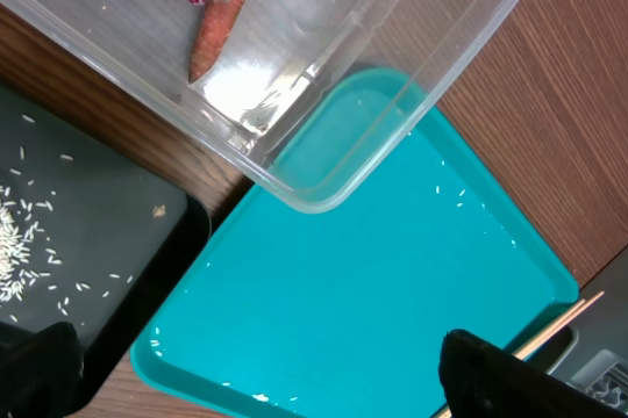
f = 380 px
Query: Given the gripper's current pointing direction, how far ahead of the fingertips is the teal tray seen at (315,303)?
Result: 190 millimeters
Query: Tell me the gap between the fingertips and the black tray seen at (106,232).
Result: 189 millimeters
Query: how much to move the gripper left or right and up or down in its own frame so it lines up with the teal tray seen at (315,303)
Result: right: 47 millimeters, then down: 147 millimeters
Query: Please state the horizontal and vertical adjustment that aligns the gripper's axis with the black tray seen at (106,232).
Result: left: 104 millimeters, then down: 52 millimeters
